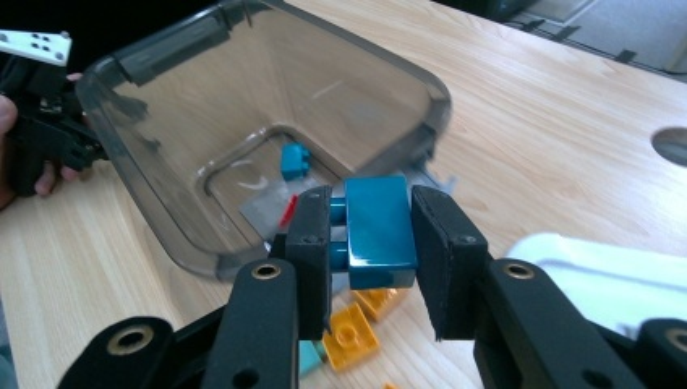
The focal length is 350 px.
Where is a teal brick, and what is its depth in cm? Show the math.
Pixel: (378, 232)
Opposite edges: (346, 234), (411, 230)
Size in the image = √((411 − 346)² + (234 − 230)²) = 65 px
Actual size ≈ 1.8 cm
Depth = focal length × actual size / size in the image = 350 × 1.8 / 65 = 9.7 cm
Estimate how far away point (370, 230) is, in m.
0.095
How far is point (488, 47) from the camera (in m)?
0.420
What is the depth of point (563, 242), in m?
0.251
